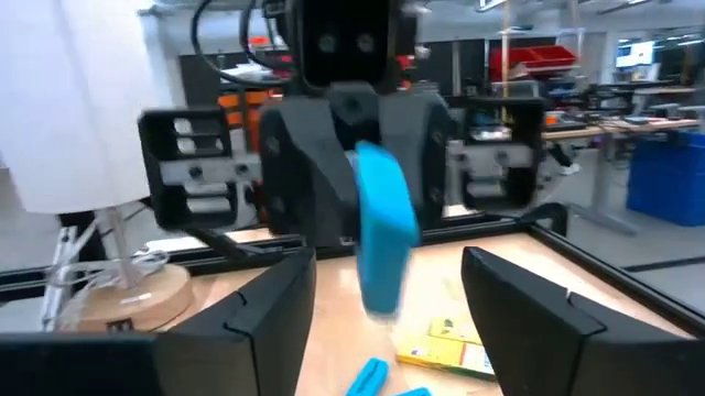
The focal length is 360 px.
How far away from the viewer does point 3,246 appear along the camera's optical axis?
277.0 cm

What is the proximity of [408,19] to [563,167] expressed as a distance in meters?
4.058

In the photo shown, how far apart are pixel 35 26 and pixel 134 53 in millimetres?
84

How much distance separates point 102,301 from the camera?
0.443 metres

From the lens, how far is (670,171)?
255.0 centimetres

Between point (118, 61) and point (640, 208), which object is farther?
point (640, 208)

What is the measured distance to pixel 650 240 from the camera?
2.398 m

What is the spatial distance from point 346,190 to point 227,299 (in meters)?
0.042

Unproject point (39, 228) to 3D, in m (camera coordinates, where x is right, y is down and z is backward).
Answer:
(-2.806, 0.248, -3.138)

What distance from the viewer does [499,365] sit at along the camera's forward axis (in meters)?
0.084

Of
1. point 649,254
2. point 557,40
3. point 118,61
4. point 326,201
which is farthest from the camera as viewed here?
point 557,40

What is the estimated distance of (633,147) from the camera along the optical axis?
2774mm

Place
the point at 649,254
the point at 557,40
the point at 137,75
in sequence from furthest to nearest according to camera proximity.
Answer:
the point at 557,40 > the point at 649,254 > the point at 137,75

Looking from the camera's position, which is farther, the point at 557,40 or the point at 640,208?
the point at 557,40

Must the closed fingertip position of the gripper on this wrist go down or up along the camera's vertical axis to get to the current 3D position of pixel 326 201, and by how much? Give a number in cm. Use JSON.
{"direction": "up", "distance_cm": 1.8}

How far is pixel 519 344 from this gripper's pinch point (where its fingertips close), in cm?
4.4

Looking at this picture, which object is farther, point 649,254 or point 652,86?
point 652,86

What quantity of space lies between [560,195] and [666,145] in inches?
33.83

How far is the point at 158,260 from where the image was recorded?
53.2cm

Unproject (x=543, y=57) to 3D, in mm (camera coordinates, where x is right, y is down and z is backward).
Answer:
(2424, -1827, -4514)

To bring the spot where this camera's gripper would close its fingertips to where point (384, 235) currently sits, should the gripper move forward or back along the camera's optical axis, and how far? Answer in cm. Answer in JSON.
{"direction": "back", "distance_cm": 3.1}

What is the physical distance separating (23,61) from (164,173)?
11.94 inches

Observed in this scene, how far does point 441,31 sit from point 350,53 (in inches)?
203.63

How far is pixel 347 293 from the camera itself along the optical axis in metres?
0.493

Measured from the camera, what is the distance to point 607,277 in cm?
46.8

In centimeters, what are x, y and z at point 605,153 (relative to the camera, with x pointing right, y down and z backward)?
(184.2, -34.5, -258.5)

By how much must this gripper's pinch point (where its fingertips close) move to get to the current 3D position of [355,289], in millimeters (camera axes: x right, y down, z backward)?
(-9, 107, -392)
